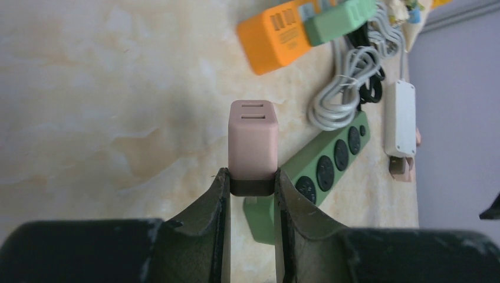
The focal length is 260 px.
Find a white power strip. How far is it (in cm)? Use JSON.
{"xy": [400, 144], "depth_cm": 48.9}
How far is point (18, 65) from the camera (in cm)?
11.5
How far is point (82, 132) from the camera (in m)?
0.131
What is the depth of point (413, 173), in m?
0.684
